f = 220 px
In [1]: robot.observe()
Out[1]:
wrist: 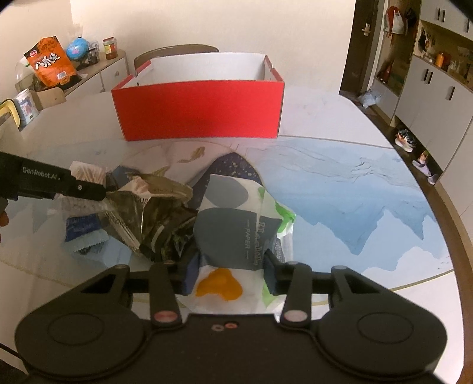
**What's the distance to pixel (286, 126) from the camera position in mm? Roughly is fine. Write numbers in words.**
four hundred eight millimetres

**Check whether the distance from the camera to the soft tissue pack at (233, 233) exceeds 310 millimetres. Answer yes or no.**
no

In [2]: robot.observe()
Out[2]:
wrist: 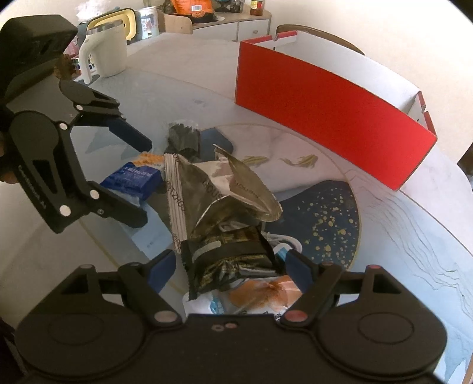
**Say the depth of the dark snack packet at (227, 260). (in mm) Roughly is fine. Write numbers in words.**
one hundred forty-eight millimetres

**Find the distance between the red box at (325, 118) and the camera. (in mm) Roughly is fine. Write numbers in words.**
two hundred fifty-three millimetres

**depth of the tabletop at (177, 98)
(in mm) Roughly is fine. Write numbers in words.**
three hundred forty millimetres

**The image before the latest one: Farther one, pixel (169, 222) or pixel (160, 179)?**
pixel (160, 179)

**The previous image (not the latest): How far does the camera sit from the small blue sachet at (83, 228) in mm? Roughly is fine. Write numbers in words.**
one hundred ninety-one millimetres

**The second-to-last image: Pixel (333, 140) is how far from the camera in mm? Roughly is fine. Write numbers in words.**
three hundred eighty-six millimetres

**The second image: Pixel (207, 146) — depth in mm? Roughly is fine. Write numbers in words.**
two hundred seventy-two millimetres

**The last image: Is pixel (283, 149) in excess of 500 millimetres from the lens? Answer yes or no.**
no

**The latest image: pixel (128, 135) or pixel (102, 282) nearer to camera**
pixel (102, 282)

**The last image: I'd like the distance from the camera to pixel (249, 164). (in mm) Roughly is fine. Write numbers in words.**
two hundred fifty-nine millimetres

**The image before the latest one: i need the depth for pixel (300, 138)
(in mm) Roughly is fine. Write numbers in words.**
three hundred eighty-three millimetres

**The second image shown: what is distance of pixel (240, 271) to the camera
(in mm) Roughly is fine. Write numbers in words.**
one hundred forty-eight millimetres

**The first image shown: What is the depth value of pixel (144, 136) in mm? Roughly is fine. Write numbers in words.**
three hundred sixty-nine millimetres

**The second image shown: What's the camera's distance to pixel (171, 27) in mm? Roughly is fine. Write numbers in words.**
six hundred twenty-four millimetres

